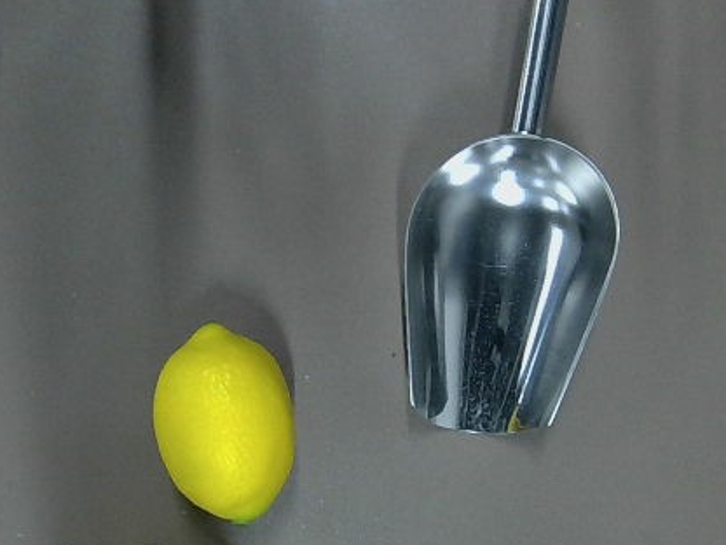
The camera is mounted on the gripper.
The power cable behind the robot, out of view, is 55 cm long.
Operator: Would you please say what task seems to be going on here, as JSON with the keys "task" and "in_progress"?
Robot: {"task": "unclear; possibly preparing to pick up one of the items on the surface", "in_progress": false}
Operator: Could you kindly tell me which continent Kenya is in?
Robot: Kenya is in Africa.
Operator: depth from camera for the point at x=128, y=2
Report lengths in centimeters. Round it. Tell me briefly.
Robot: Close to 41 centimeters.
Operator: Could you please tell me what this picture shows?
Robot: A yellow lemon and a shiny metal scoop are lying on a plain grey-brown surface.
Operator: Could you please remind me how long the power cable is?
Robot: It is 55 cm.
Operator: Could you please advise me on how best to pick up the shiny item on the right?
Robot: Please grip it by its slim handle and keep it level.
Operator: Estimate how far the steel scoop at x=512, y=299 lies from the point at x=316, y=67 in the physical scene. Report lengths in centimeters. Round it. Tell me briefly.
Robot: Somewhere around 15 centimeters.
